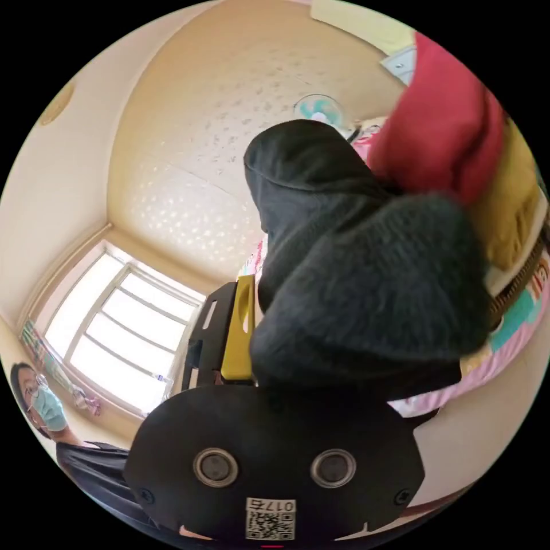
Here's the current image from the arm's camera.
Check whether the distance from the camera to the surface at (177, 385) is below 70 cm.
no
